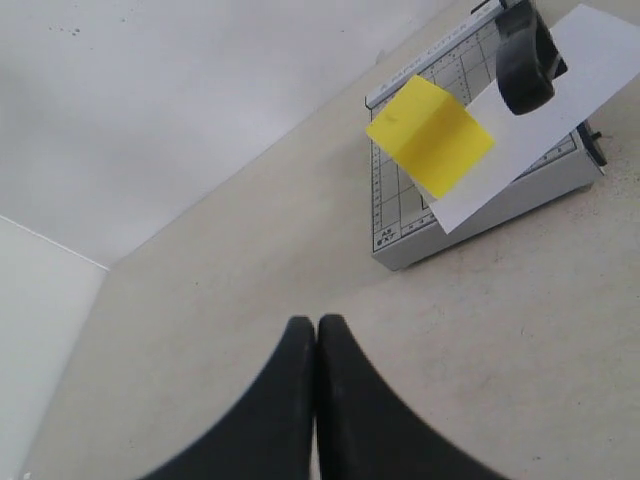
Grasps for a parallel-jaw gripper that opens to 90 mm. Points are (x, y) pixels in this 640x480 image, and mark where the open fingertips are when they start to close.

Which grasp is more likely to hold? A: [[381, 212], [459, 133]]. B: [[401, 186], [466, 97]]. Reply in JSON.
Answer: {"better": "B", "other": "finger_hits_object"}

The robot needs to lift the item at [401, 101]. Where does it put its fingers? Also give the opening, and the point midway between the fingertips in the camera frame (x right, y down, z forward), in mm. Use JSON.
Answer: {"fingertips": [[391, 175], [464, 95]], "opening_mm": 83, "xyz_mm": [87, -66, 395]}

